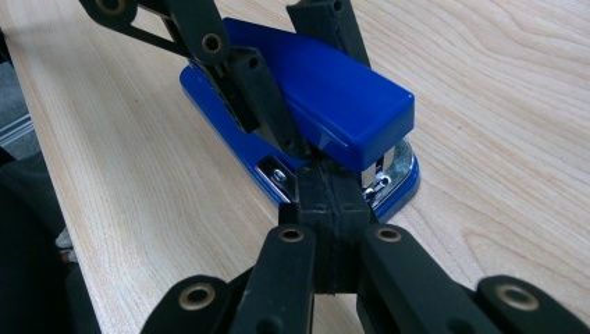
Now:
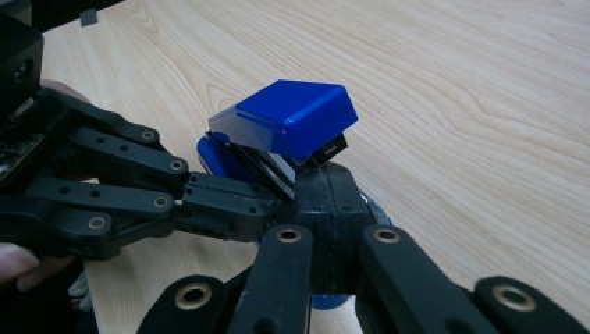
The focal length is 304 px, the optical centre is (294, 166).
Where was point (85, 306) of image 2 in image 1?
[74, 257]
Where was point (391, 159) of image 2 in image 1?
[413, 85]
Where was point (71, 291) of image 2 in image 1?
[59, 242]
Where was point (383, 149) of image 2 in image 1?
[402, 74]
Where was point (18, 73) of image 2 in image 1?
moved
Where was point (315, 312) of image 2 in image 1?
hidden
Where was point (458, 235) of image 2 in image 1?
[492, 168]
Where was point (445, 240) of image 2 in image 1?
[478, 173]
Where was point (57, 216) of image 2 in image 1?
moved
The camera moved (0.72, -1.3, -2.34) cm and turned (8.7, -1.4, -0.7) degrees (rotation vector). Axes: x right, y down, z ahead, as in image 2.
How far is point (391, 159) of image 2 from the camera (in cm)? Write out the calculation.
In image 1: (413, 85)
Lens distortion: small
Without the rotation = (413, 85) rotated by (-8.7, 1.4, 0.7) degrees = (419, 134)
Disparity in x = 419 - 391 = 28 px
Pixels from centre = 419 - 294 = 125 px
Depth = (focal length * move right - pixels from centre * move ahead) / disparity = (304 * 0.72 - 125 * (-2.34)) / 28 = (218.88 - (-292.5)) / 28 = 511.38 / 28 = 18.3 cm
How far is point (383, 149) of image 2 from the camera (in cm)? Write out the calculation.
In image 1: (402, 74)
Lens distortion: small
Without the rotation = (402, 74) rotated by (-8.7, 1.4, 0.7) degrees = (408, 123)
Disparity in y = 123 - 149 = -26 px
Pixels from centre = 123 - 166 = -43 px
Depth = (focal length * move down - pixels from centre * move ahead) / disparity = (304 * (-1.3) - (-43) * (-2.34)) / (-26) = (-395.2 - 100.62) / (-26) = -495.82 / (-26) = 19.1 cm
